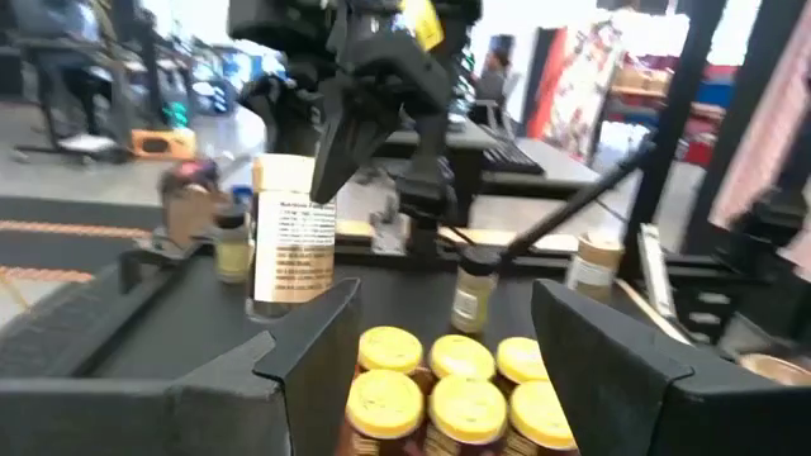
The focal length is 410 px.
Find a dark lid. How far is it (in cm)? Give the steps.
Location: (479, 259)
Edge pixels: (461, 258), (496, 265)
Size in the image = √((496 - 461)² + (265 - 258)²) = 36 px
True size ≈ 4.2 cm
Depth = focal length · true size / size in the image = 410 · 4.2 / 36 = 47.8 cm
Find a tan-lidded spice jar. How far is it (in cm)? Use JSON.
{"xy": [539, 436], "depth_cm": 26.6}
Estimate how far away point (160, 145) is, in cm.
376.5
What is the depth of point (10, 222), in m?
2.425
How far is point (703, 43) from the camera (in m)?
0.567
